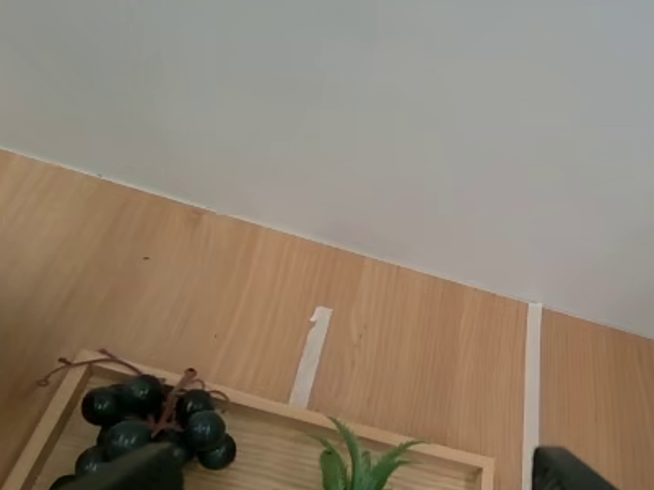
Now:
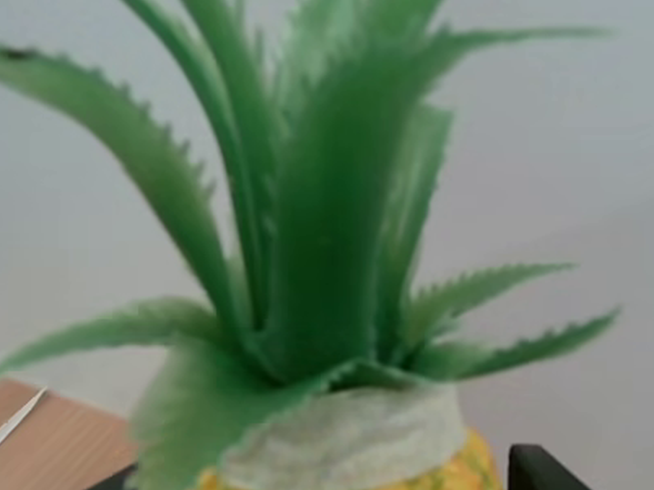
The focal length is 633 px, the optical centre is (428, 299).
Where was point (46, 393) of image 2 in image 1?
out of view
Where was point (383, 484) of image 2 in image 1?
moved
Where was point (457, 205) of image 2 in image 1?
out of view
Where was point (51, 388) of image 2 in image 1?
out of view
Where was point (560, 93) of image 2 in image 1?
out of view
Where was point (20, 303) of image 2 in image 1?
out of view
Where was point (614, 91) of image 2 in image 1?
out of view
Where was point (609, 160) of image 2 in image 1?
out of view
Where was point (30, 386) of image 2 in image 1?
out of view
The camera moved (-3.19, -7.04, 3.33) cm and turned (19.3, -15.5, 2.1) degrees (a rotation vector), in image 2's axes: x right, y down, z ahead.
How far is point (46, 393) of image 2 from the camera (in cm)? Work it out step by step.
Match in image 1: out of view, so can't triangulate
Depth by eye: about 54.0 cm
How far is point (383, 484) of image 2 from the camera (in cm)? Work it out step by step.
Match in image 1: it moved, so can't triangulate
Depth by eye: about 8.4 cm
